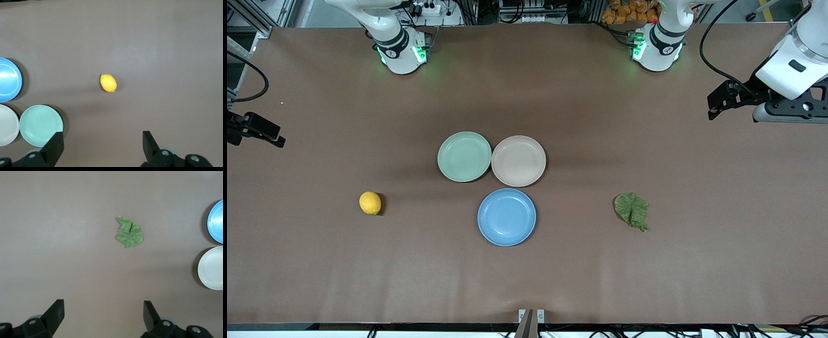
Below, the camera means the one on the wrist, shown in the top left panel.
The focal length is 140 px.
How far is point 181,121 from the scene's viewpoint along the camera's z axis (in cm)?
62.4

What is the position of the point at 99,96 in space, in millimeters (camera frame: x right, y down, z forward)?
(-60, 55, 616)

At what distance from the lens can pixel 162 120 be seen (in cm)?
62.4

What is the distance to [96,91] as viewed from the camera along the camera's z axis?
61.3cm

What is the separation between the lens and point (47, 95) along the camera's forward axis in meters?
0.615

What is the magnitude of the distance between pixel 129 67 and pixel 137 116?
229 millimetres

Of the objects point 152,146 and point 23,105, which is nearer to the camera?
point 152,146

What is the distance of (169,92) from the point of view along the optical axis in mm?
611

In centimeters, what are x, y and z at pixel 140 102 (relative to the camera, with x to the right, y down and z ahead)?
(13.0, 8.3, 61.6)

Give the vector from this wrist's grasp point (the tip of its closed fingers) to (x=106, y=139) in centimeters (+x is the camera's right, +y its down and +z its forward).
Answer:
(-1.7, 20.5, 47.2)

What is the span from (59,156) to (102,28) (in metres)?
0.548

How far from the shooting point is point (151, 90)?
24.05 inches

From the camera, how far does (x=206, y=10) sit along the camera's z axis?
57.2cm

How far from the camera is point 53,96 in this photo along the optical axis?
61.6 centimetres

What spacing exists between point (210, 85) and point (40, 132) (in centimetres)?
81.2

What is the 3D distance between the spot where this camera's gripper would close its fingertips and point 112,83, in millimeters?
399

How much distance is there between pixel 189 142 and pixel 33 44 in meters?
0.849

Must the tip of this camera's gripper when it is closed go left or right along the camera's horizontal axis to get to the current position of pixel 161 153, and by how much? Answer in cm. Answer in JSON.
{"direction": "right", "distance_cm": 5.0}

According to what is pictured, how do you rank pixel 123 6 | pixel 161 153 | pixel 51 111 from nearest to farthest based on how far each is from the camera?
pixel 161 153 < pixel 123 6 < pixel 51 111

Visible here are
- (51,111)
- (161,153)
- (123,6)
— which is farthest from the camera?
(51,111)

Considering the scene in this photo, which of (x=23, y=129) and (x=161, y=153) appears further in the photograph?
(x=23, y=129)

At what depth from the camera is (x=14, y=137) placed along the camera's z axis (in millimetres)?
614

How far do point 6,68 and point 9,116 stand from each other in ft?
0.718

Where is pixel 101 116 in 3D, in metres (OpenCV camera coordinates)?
(-0.052, 0.153, 0.625)

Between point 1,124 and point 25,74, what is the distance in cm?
26.1

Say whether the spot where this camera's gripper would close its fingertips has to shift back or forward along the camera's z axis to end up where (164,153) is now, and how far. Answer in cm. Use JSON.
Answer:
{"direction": "back", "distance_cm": 6.0}

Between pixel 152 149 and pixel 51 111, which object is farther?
pixel 51 111
